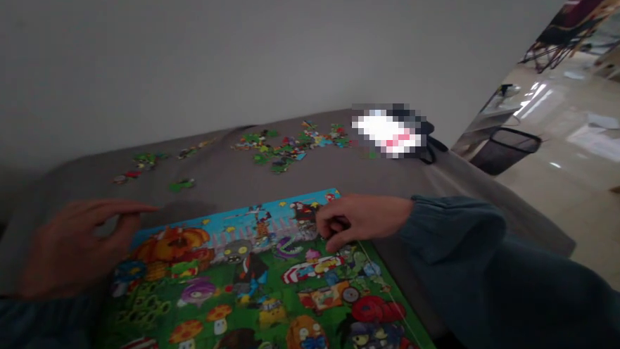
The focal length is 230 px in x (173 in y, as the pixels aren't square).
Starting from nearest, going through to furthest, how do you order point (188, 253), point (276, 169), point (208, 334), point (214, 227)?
1. point (208, 334)
2. point (188, 253)
3. point (214, 227)
4. point (276, 169)

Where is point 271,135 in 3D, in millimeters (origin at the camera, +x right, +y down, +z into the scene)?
(-79, -109, 479)

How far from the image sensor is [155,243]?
30.9cm

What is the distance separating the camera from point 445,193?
0.351 meters

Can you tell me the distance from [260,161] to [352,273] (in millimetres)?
282

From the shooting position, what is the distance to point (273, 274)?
0.880 feet

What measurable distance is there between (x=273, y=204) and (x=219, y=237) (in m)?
0.092

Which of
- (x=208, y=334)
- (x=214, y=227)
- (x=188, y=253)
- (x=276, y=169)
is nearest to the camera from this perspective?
(x=208, y=334)

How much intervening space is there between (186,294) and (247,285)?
0.212ft

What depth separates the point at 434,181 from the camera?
372 mm

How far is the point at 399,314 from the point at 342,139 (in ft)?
1.223

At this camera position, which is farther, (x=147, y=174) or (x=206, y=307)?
(x=147, y=174)

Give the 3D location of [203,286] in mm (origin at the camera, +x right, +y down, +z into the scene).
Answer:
(-118, 167, 263)

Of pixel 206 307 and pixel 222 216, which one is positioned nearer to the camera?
pixel 206 307

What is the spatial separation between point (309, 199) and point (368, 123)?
25.5 cm

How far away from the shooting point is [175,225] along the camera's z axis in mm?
328

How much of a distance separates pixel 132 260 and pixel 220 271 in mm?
111

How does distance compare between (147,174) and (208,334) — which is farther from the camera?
(147,174)

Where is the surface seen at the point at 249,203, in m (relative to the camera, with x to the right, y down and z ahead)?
(-0.091, 0.058, 0.352)

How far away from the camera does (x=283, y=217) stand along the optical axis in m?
0.330

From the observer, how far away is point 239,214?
33.9 cm

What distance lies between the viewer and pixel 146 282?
27.1 cm

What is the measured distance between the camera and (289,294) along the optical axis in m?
0.250
